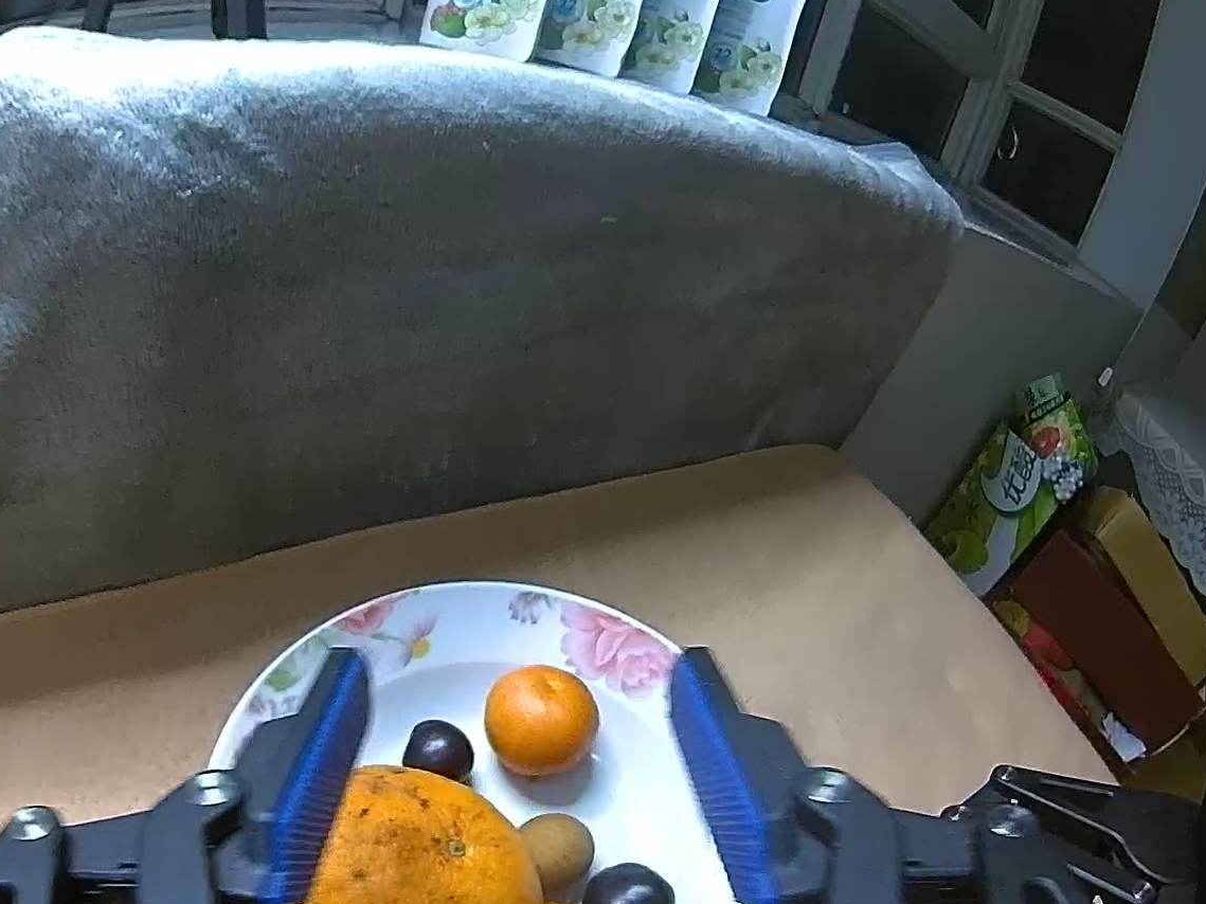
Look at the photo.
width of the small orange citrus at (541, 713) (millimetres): 35
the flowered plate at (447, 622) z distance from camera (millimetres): 223
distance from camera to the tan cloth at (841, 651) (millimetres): 279
